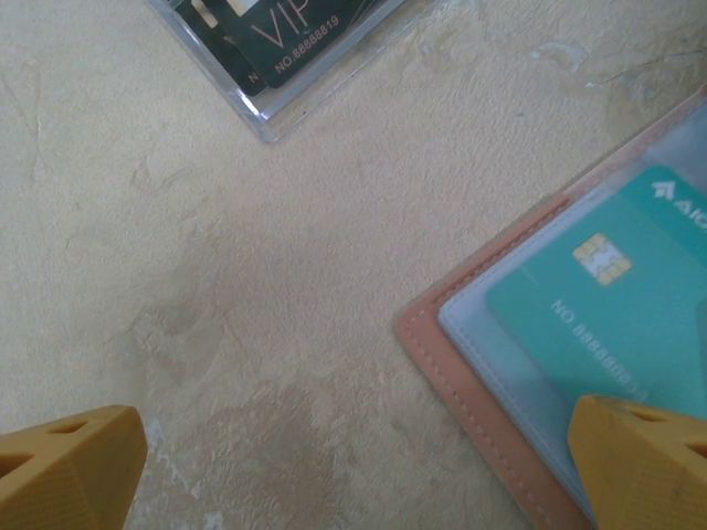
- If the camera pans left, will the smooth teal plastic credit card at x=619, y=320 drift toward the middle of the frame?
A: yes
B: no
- B
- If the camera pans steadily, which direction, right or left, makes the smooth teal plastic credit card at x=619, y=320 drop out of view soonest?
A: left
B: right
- A
